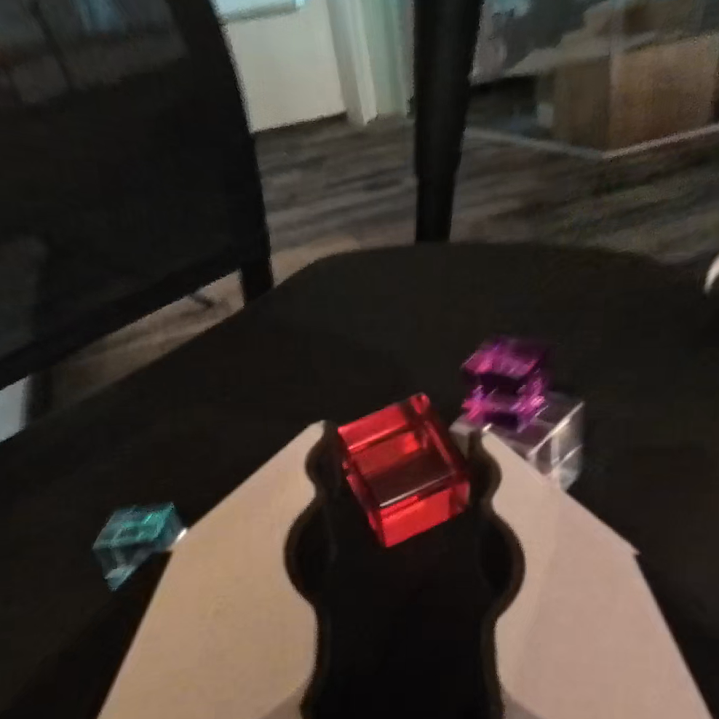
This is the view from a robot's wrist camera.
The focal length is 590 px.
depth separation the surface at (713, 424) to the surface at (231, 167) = 12 inches
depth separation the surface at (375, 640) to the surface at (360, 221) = 94 inches
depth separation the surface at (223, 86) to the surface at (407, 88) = 189 inches
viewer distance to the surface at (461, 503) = 6 inches
